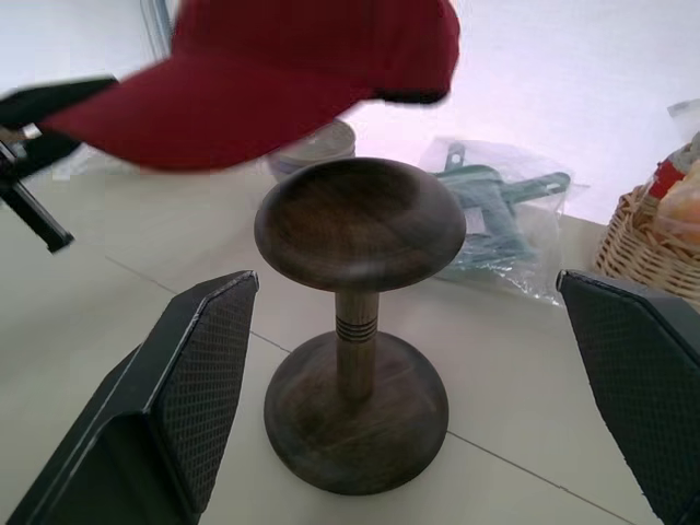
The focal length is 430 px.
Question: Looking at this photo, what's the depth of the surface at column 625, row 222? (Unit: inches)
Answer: 15.7

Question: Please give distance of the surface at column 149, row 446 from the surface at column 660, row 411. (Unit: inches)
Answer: 3.0

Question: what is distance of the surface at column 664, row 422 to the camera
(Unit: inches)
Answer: 2.6

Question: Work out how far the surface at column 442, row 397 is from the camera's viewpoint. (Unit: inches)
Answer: 12.4

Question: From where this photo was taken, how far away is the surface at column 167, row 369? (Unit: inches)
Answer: 2.4

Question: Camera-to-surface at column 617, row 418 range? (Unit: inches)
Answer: 3.1

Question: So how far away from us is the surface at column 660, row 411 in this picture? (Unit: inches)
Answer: 2.7

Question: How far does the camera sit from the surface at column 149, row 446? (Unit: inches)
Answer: 2.3

